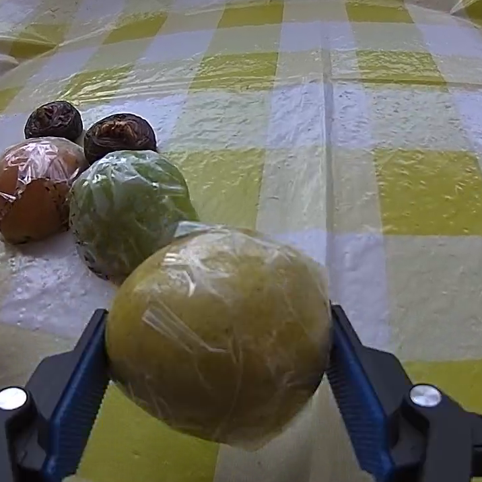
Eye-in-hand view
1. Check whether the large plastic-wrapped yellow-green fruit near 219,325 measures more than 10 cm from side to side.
nope
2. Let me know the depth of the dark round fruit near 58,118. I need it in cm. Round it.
I'd say 24 cm.
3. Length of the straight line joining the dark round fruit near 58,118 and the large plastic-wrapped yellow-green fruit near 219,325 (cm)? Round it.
About 20 cm.
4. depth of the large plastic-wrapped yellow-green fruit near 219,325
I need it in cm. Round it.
Depth: 9 cm.
